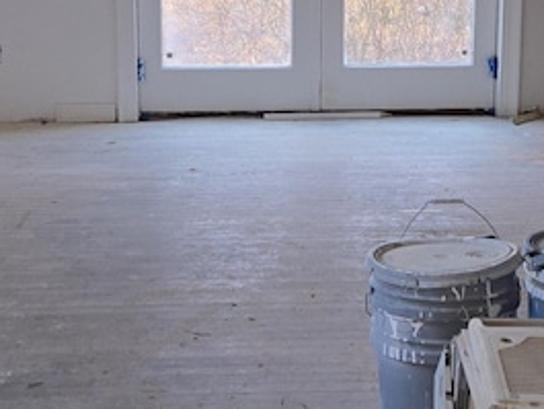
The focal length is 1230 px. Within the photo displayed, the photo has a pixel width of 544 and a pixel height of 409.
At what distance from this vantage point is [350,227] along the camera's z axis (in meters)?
4.39

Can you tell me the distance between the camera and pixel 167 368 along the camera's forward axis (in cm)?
327

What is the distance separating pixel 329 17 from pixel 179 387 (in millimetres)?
3101

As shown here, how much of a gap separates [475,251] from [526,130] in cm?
333

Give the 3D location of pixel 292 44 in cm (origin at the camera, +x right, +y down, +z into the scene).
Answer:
(10, -78, 594)

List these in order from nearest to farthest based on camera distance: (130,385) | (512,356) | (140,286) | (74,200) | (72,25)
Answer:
(512,356) < (130,385) < (140,286) < (74,200) < (72,25)

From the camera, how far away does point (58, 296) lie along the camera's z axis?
3.75 meters

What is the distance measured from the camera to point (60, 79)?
5970 mm

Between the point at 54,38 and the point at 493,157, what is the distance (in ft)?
7.14

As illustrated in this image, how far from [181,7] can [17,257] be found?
2180mm

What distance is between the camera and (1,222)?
14.6 ft

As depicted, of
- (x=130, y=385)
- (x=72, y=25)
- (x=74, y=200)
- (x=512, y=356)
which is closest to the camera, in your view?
(x=512, y=356)

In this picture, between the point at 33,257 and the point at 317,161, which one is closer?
the point at 33,257

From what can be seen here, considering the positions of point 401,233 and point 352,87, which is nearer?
point 401,233

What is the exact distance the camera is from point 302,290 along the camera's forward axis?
3.80 metres

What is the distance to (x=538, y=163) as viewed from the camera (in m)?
5.23

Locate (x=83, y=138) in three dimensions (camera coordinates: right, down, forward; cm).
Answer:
(-87, -30, 566)

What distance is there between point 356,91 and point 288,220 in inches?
67.9

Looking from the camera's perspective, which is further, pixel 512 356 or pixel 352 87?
pixel 352 87

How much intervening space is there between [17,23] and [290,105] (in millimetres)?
1381

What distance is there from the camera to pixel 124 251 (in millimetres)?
4144

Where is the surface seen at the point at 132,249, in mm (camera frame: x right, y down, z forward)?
(-468, 150, 4163)

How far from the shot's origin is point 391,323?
2.52 metres
